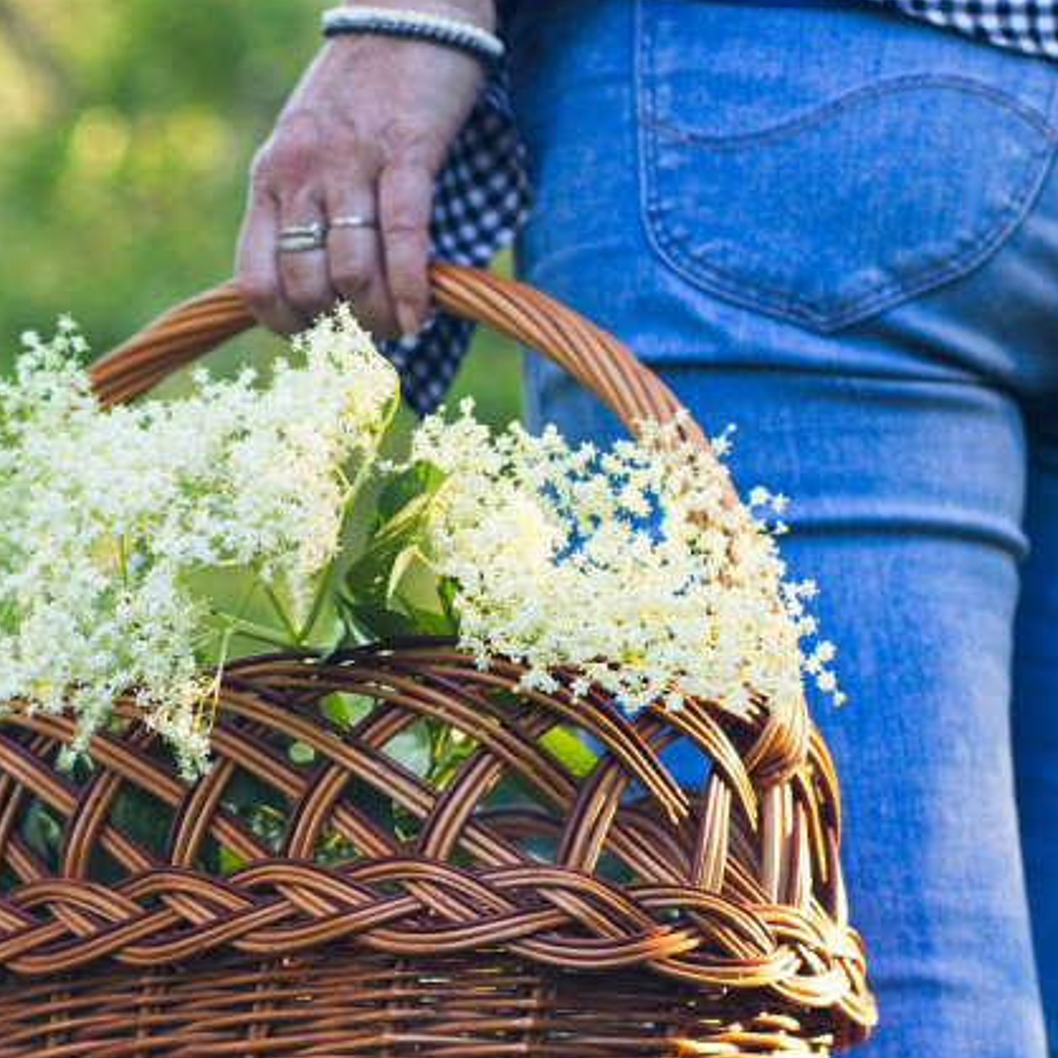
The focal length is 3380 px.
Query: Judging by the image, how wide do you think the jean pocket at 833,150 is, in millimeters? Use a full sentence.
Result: In reality, the jean pocket at 833,150 is 147 mm wide.
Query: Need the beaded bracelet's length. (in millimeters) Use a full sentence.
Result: Taking its longest dimension, the beaded bracelet measures about 67 mm.
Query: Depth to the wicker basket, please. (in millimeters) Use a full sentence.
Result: The image puts the wicker basket at a depth of 1111 mm.
